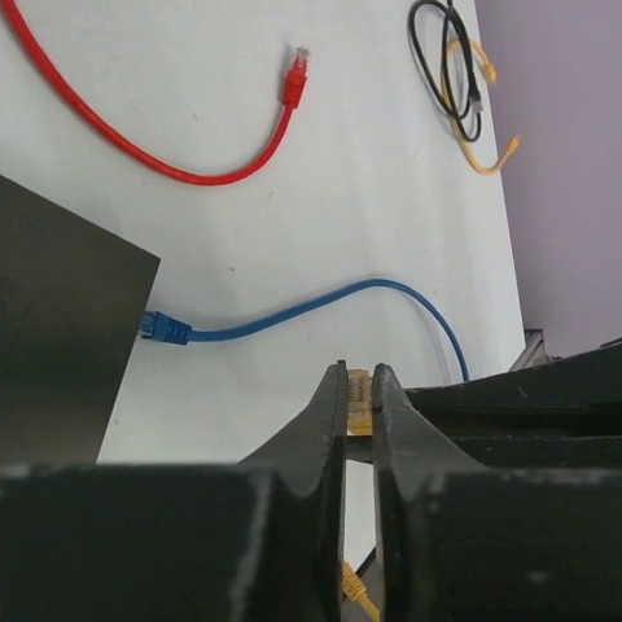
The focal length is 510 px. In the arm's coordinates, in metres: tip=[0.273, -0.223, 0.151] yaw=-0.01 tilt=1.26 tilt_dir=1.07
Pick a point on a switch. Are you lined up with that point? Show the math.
Switch: at (25, 337)
Spot straight below the gripper: (130, 376)
Error right in the picture ≈ -0.042 m
Error up in the picture ≈ 0.015 m
Picture right, in the arm's axes = (cos(yaw), sin(yaw)) = (cos(-0.01), sin(-0.01)) = (1.000, -0.010)
Picture up, in the arm's axes = (-sin(yaw), cos(yaw)) = (0.010, 1.000)
Move = error right · picture right + error up · picture up = -0.042 · (1.000, -0.010) + 0.015 · (0.010, 1.000) = (-0.042, 0.015) m
Goal = tip + move = (0.273, -0.223) + (-0.042, 0.015) = (0.231, -0.208) m
Distance to move = √((-0.042)² + 0.015²) = 0.045 m
Lined up (within 0.02 m)? 0.045 ≥ 0.02, so no
